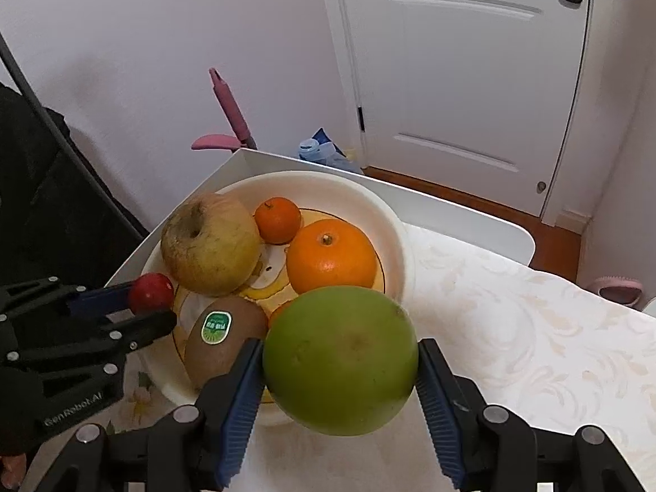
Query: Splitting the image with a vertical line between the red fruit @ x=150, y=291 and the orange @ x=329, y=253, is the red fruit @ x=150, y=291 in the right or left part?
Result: left
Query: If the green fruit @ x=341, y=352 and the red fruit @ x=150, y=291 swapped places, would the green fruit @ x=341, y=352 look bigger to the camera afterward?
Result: no
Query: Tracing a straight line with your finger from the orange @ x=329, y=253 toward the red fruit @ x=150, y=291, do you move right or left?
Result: left
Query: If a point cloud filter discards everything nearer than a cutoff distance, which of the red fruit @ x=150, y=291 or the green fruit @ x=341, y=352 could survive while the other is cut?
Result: the red fruit
